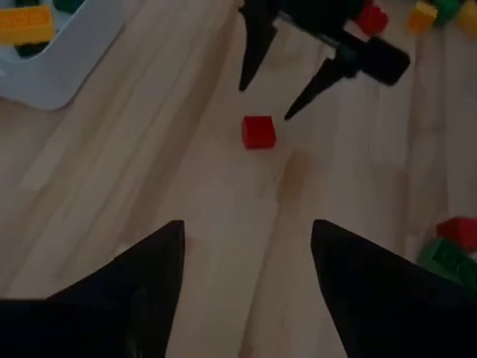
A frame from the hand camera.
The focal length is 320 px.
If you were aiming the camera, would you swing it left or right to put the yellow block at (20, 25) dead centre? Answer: Left.
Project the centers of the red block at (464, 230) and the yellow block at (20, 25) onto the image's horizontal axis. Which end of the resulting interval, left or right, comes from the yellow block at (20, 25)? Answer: Left.
